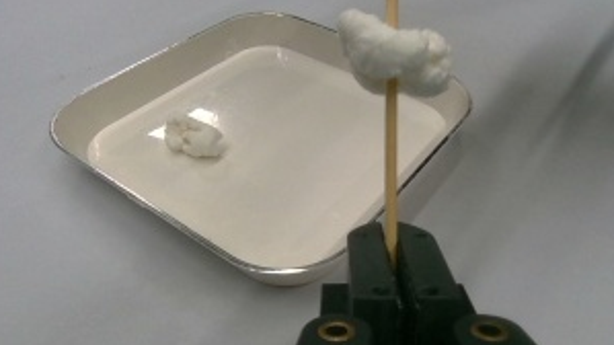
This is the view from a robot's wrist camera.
Q1. In image coordinates, must the white fluffy marshmallow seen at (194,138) move up or down to reach the tray seen at (270,202)?
A1. down

Q2. At a 3.1 centimetres opening, is the white fluffy marshmallow narrow enough for the gripper fingers? Reply YES or NO.
A2. YES

Q3. Does the white fluffy marshmallow have to move left or right to be centred horizontally in the picture?
A3. right

